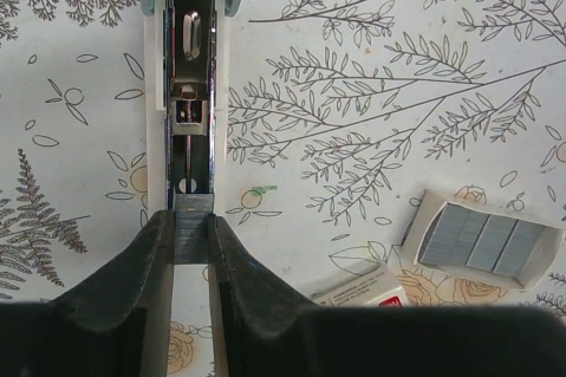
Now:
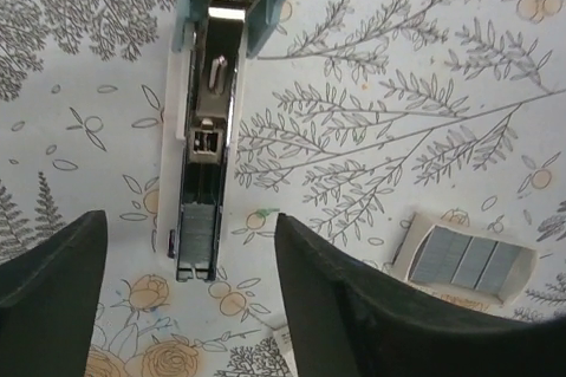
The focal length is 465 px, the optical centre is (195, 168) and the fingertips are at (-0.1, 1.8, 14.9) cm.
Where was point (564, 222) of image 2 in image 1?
out of view
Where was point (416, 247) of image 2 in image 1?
[426, 226]
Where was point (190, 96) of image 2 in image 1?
[167, 60]
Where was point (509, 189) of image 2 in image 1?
[531, 163]
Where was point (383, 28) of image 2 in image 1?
out of view
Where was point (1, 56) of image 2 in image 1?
out of view
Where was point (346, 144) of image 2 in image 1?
[349, 115]
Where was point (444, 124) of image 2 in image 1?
[458, 92]
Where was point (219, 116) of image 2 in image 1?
[199, 82]
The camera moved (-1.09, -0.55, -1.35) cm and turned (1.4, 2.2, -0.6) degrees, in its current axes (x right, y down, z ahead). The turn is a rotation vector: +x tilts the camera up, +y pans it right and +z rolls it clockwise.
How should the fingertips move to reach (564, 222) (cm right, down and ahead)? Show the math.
Same point in image 1: out of view, so can't triangulate
Depth by eye ≈ 21.6 cm
Right of the camera ≈ 17.4 cm
Down from the camera ≈ 2.6 cm
From the fingertips = (right, down, depth) − fingertips = (17.4, 2.6, 21.6) − (-0.1, 1.8, 14.9) = (17.5, 0.8, 6.7) cm
Would the fingertips close on that exact spot? no
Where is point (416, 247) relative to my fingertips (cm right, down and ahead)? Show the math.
Same point in image 1: (426, 226)
Lens distortion: small
Without the rotation = (426, 226) rotated by (-1.4, -2.2, 0.6) degrees = (404, 239)
Parallax in x = 404 − 416 = -12 px
Pixels from centre = 404 − 195 = 209 px
Depth = (focal length × move right − pixels from centre × move ahead) ÷ parallax = (465 × (-1.09) − 209 × (-1.35)) ÷ (-12) = (-506.85 − (-282.15)) ÷ (-12) = -224.7 ÷ (-12) = 18.7 cm
Right of the camera = (x − centre x) × depth ÷ focal length = (416 − 195) × 18.7 ÷ 465 = 8.9 cm
Down from the camera = (y − centre y) × depth ÷ focal length = (247 − 168) × 18.7 ÷ 465 = 3.2 cm
From the fingertips = (right, down, depth) − fingertips = (8.9, 3.2, 18.7) − (-0.1, 1.8, 14.9) = (9.0, 1.4, 3.8) cm
Would the fingertips close on that exact spot? no
